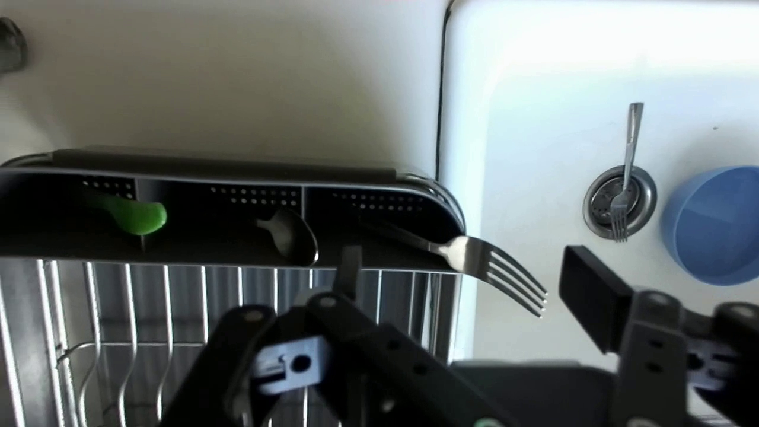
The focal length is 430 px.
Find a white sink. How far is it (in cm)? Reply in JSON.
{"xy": [533, 119], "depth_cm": 59.7}
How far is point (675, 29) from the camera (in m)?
0.579
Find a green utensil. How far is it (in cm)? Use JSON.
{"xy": [141, 217], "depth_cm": 24.9}
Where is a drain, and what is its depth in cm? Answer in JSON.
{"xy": [600, 207], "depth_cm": 64.9}
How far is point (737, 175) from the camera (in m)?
0.625
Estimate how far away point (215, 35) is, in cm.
37.1
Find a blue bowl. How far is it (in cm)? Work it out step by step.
Location: (721, 225)
Endpoints: (709, 170), (709, 284)
Size in the image = 284 - 170 = 114 px
Actual size ≈ 16.5 cm
Depth = focal length · actual size / size in the image = 430 · 16.5 / 114 = 62.2 cm
